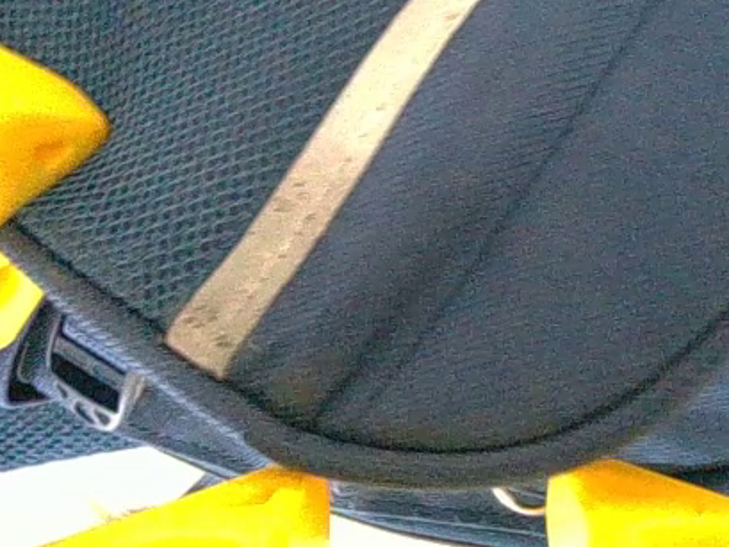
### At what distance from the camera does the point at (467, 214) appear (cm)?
around 8.6 centimetres

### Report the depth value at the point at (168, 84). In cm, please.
around 10.5 centimetres

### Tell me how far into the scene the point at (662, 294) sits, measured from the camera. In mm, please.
around 79 millimetres

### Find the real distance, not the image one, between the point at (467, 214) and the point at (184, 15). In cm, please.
around 5.7 centimetres

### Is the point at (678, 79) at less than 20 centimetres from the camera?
yes

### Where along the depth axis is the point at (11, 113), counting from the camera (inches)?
around 3.6 inches

